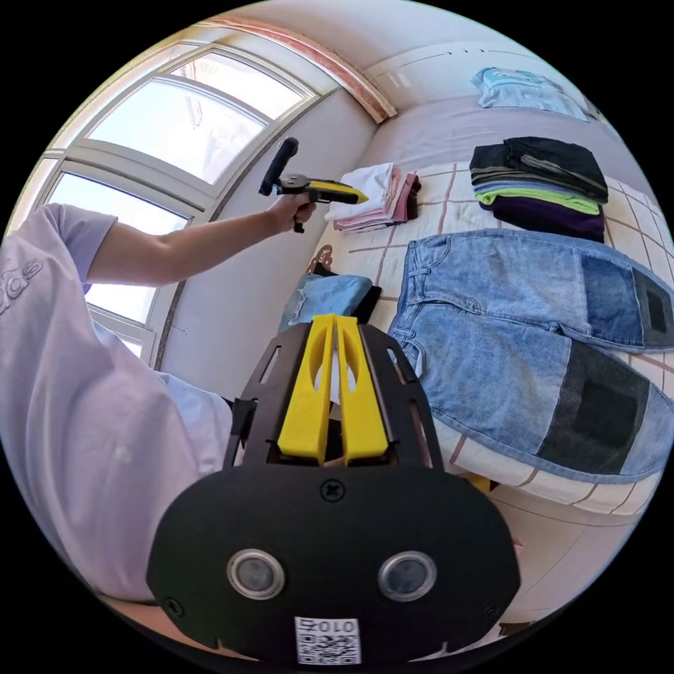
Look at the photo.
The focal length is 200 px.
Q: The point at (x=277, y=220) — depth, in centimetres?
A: 32.5
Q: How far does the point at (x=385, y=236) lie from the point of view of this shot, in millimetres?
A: 611
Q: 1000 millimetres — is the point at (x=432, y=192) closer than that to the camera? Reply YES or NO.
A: YES.
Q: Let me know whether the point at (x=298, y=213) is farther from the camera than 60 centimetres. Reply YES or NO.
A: NO.
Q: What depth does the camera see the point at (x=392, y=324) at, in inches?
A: 19.7
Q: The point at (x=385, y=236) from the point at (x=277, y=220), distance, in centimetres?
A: 42.5
